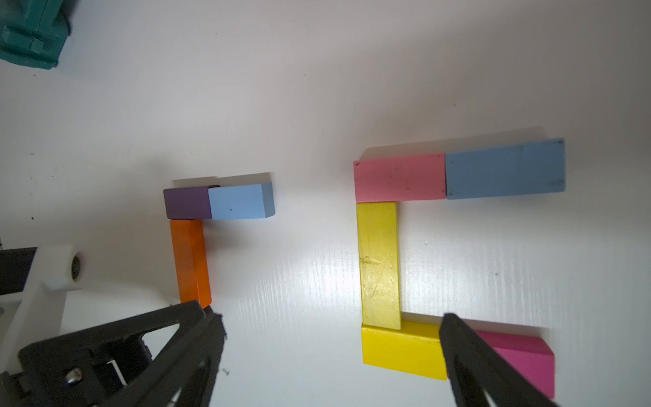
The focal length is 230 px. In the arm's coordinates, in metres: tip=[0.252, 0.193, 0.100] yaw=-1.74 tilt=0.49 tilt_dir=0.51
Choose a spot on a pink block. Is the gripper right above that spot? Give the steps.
Pink block: at (399, 177)
Where the gripper would land: (362, 264)
Offset right in the image: about 0.025 m
Offset up in the image: about 0.061 m
Image right, in the arm's axes = (cos(yaw), sin(yaw)) = (cos(-1.74), sin(-1.74)) = (-0.168, -0.986)
Image up, in the arm's axes = (-sin(yaw), cos(yaw)) = (0.986, -0.168)
Move = offset right * image right + offset up * image up = 0.025 * (-0.168, -0.986) + 0.061 * (0.986, -0.168) = (0.056, -0.035) m
Target = tip + move = (0.252, 0.193) + (0.056, -0.035) = (0.308, 0.158) m
Distance to move = sqrt(0.056^2 + (-0.035)^2) = 0.066 m
Lined up (within 0.02 m)? 0.066 >= 0.02, so no
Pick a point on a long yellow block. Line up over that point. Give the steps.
Long yellow block: at (378, 263)
Where the gripper would land: (362, 264)
Offset right in the image: about 0.012 m
Offset up in the image: about 0.002 m
Image right, in the arm's axes = (cos(yaw), sin(yaw)) = (cos(-1.74), sin(-1.74)) = (-0.168, -0.986)
Image up, in the arm's axes = (-sin(yaw), cos(yaw)) = (0.986, -0.168)
Move = offset right * image right + offset up * image up = 0.012 * (-0.168, -0.986) + 0.002 * (0.986, -0.168) = (0.000, -0.012) m
Target = tip + move = (0.252, 0.193) + (0.000, -0.012) = (0.252, 0.181) m
Distance to move = sqrt(0.000^2 + (-0.012)^2) = 0.012 m
Lined up already (within 0.02 m)? 0.012 < 0.02, so yes
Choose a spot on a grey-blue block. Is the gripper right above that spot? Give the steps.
Grey-blue block: at (506, 168)
Where the gripper would land: (362, 264)
Offset right in the image: about 0.085 m
Offset up in the image: about 0.065 m
Image right, in the arm's axes = (cos(yaw), sin(yaw)) = (cos(-1.74), sin(-1.74)) = (-0.168, -0.986)
Image up, in the arm's axes = (-sin(yaw), cos(yaw)) = (0.986, -0.168)
Move = offset right * image right + offset up * image up = 0.085 * (-0.168, -0.986) + 0.065 * (0.986, -0.168) = (0.050, -0.095) m
Target = tip + move = (0.252, 0.193) + (0.050, -0.095) = (0.302, 0.098) m
Distance to move = sqrt(0.050^2 + (-0.095)^2) = 0.107 m
Lined up (within 0.02 m)? 0.107 >= 0.02, so no
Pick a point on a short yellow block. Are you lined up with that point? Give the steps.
Short yellow block: at (400, 348)
Where the gripper would land: (362, 264)
Offset right in the image: about 0.029 m
Offset up in the image: about -0.057 m
Image right, in the arm's axes = (cos(yaw), sin(yaw)) = (cos(-1.74), sin(-1.74)) = (-0.168, -0.986)
Image up, in the arm's axes = (-sin(yaw), cos(yaw)) = (0.986, -0.168)
Move = offset right * image right + offset up * image up = 0.029 * (-0.168, -0.986) + (-0.057) * (0.986, -0.168) = (-0.061, -0.019) m
Target = tip + move = (0.252, 0.193) + (-0.061, -0.019) = (0.191, 0.174) m
Distance to move = sqrt((-0.061)^2 + (-0.019)^2) = 0.064 m
Lined up (within 0.02 m)? 0.064 >= 0.02, so no
